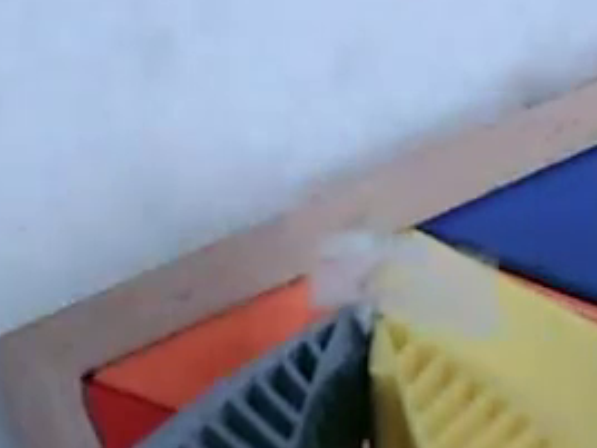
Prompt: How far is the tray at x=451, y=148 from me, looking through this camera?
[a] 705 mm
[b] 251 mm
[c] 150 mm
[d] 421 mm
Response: c

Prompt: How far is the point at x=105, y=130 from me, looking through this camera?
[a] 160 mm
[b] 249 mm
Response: a

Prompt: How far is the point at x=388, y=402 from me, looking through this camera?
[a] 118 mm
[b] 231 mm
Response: a

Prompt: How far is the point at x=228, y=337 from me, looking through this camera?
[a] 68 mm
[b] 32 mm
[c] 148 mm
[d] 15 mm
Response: c

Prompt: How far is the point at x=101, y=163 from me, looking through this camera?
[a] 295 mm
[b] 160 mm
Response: b

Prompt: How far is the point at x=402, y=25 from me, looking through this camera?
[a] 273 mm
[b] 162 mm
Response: b

